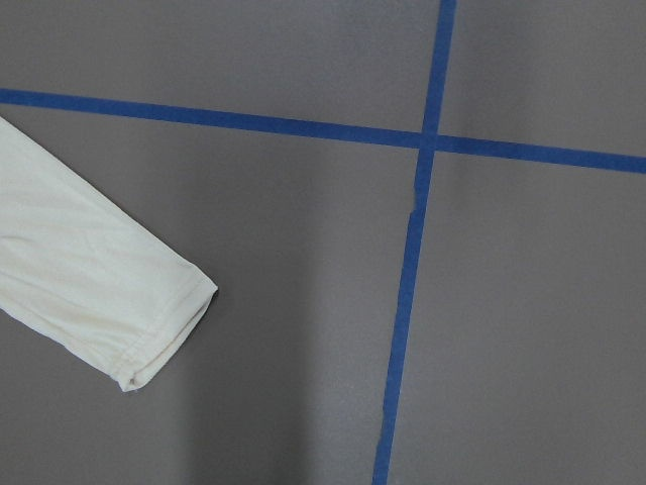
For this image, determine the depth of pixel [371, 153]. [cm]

Looks like 30.1 cm.

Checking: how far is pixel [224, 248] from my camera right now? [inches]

12.4 in, roughly.

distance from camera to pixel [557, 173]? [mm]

Around 294 mm.

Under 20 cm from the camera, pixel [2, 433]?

no

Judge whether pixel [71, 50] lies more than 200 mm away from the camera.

yes

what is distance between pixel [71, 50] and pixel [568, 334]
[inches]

I get 14.9 in.

